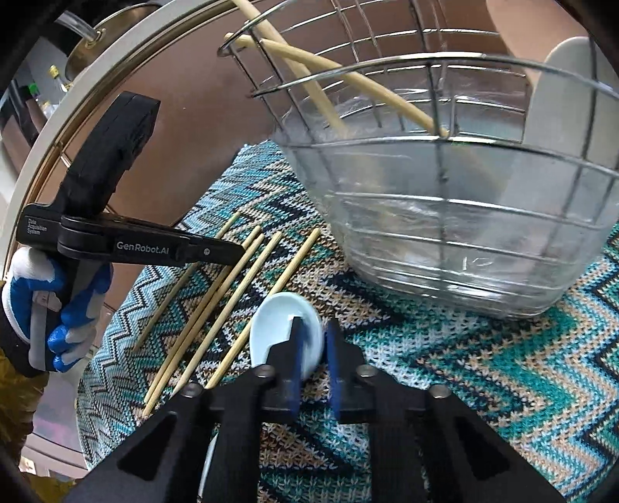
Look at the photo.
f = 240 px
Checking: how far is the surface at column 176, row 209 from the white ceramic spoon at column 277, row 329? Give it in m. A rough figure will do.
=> 0.40 meters
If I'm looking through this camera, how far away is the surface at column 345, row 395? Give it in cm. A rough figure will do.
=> 7 centimeters
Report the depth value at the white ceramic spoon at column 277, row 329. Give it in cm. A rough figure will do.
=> 11 centimeters
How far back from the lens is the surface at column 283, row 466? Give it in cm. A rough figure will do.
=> 8 centimeters
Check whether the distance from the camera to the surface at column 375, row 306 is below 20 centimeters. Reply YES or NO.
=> YES
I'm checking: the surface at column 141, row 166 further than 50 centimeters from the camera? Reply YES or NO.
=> NO
